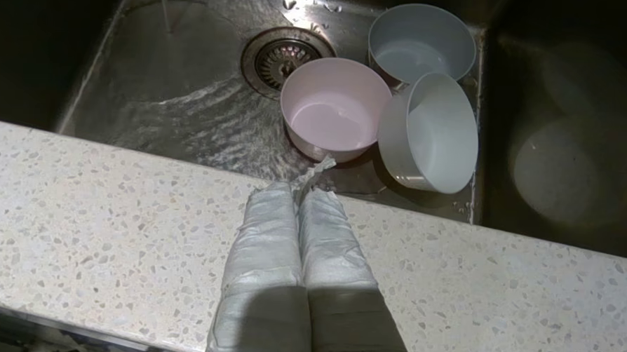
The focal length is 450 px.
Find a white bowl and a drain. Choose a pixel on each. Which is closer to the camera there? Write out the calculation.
White bowl: pixel (336, 93), depth ≈ 50.5 cm
Drain: pixel (283, 48), depth ≈ 55.6 cm
Depths: 50.5 < 55.6
Answer: white bowl
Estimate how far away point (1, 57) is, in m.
0.41
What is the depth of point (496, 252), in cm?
22.0
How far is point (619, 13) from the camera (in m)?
0.32
